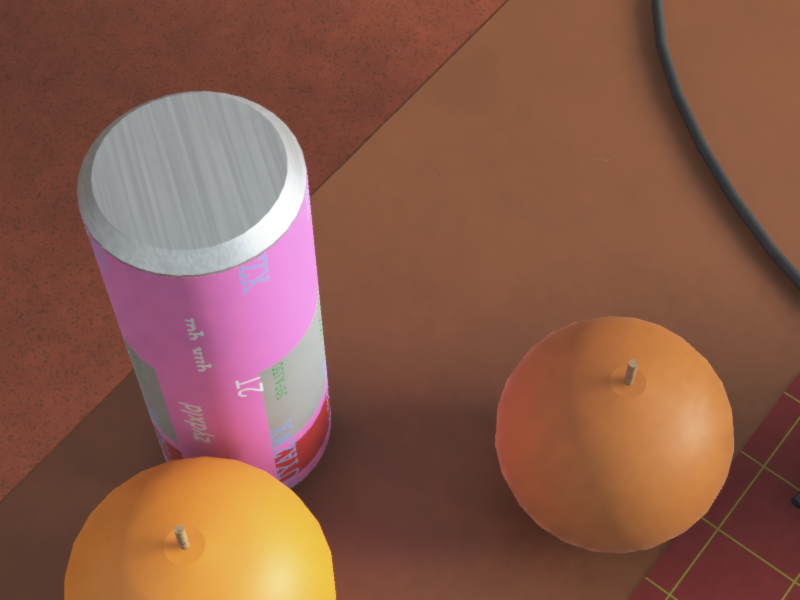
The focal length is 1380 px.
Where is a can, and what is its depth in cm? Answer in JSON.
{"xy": [213, 277], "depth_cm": 30.9}
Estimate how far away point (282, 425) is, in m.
0.381
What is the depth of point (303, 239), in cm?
32.8
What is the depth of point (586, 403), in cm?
36.7
